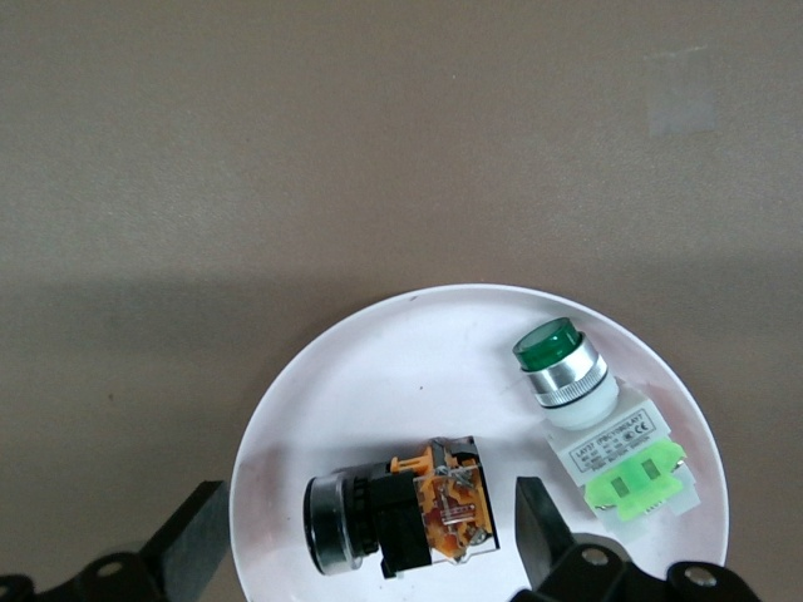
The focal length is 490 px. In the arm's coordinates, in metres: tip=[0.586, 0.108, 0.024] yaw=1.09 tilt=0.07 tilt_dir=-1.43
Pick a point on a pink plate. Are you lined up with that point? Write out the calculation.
Pink plate: at (378, 378)
Going straight down, the gripper lands at: (379, 470)
Offset right in the picture ≈ -0.002 m
Offset up in the picture ≈ 0.030 m
Picture right, in the arm's axes = (cos(yaw), sin(yaw)) = (cos(1.09), sin(1.09)) = (0.462, 0.887)
Picture up, in the arm's axes = (-sin(yaw), cos(yaw)) = (-0.887, 0.462)
Move = offset right × picture right + offset up × picture up = -0.002 × (0.462, 0.887) + 0.030 × (-0.887, 0.462) = (-0.028, 0.012) m
New position = tip + move = (0.586, 0.108) + (-0.028, 0.012) = (0.558, 0.120) m
Length of the move = √((-0.028)² + 0.012²) = 0.030 m
Lined up (within 0.02 m)? 0.030 ≥ 0.02, so no
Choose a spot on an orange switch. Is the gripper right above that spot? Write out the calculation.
Orange switch: at (402, 508)
Going straight down, the gripper lands at: (379, 470)
Offset right in the picture ≈ 0.008 m
Offset up in the picture ≈ -0.009 m
Picture right, in the arm's axes = (cos(yaw), sin(yaw)) = (cos(1.09), sin(1.09)) = (0.462, 0.887)
Picture up, in the arm's axes = (-sin(yaw), cos(yaw)) = (-0.887, 0.462)
Move = offset right × picture right + offset up × picture up = 0.008 × (0.462, 0.887) + (-0.009) × (-0.887, 0.462) = (0.012, 0.003) m
New position = tip + move = (0.586, 0.108) + (0.012, 0.003) = (0.598, 0.111) m
Length of the move = √(0.012² + 0.003²) = 0.012 m
Lined up (within 0.02 m)? 0.012 < 0.02, so yes
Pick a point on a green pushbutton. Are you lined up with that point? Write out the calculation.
Green pushbutton: at (590, 420)
Going straight down, the gripper lands at: (379, 470)
Offset right in the picture ≈ 0.073 m
Offset up in the picture ≈ 0.022 m
Picture right, in the arm's axes = (cos(yaw), sin(yaw)) = (cos(1.09), sin(1.09)) = (0.462, 0.887)
Picture up, in the arm's axes = (-sin(yaw), cos(yaw)) = (-0.887, 0.462)
Move = offset right × picture right + offset up × picture up = 0.073 × (0.462, 0.887) + 0.022 × (-0.887, 0.462) = (0.014, 0.075) m
New position = tip + move = (0.586, 0.108) + (0.014, 0.075) = (0.600, 0.183) m
Length of the move = √(0.014² + 0.075²) = 0.076 m
Lined up (within 0.02 m)? 0.076 ≥ 0.02, so no
